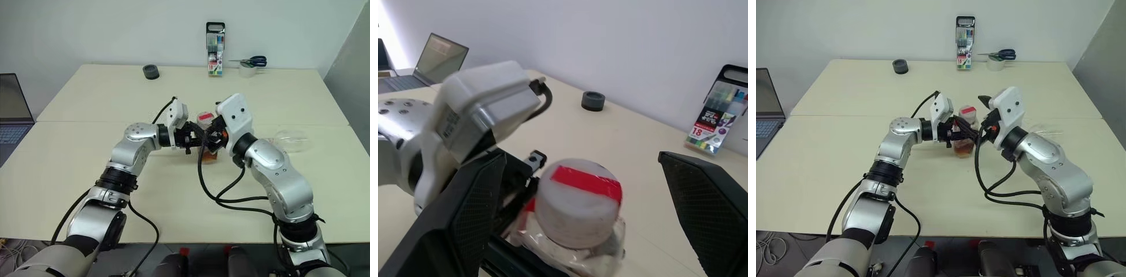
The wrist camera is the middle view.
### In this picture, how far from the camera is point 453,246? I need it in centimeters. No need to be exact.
6 centimeters

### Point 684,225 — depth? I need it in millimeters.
83 millimeters

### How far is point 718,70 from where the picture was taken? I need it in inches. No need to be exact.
21 inches

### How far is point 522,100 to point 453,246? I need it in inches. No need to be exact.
3 inches

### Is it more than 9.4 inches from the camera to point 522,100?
no

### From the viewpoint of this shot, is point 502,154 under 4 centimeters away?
no

